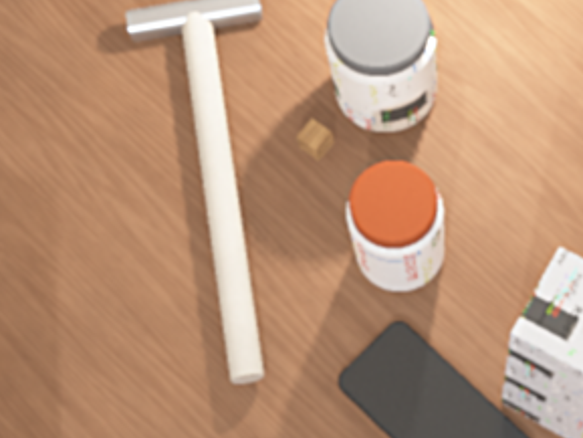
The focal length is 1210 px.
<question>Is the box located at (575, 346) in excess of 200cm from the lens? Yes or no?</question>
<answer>No.</answer>
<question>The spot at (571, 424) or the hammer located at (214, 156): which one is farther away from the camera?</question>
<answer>The hammer located at (214, 156).</answer>
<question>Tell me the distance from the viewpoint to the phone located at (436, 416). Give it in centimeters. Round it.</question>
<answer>92cm.</answer>
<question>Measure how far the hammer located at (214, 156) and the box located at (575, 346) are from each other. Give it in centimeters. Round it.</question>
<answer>38cm.</answer>
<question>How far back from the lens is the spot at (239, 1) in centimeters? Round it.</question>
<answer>105cm.</answer>
